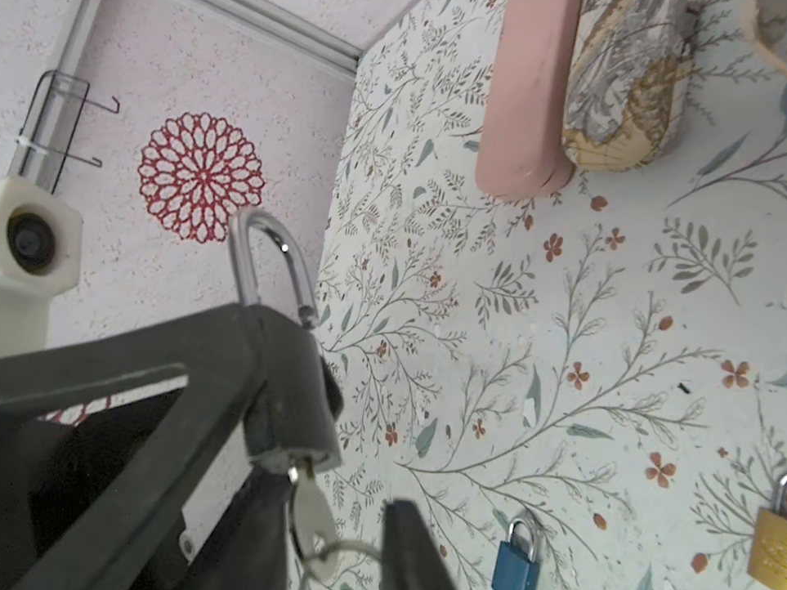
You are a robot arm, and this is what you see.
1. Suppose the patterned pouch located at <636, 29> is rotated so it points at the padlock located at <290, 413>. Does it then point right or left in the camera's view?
Left.
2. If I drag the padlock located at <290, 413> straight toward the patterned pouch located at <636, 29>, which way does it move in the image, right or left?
Right.
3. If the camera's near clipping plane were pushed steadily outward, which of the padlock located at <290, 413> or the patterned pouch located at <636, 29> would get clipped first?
The padlock.
